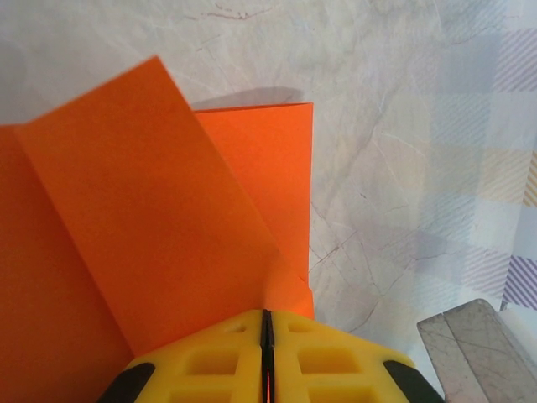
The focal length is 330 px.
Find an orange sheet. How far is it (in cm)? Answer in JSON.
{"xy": [137, 243], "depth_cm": 6.2}
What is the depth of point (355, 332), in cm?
14.5
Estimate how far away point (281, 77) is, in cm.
8.4
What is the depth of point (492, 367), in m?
0.09
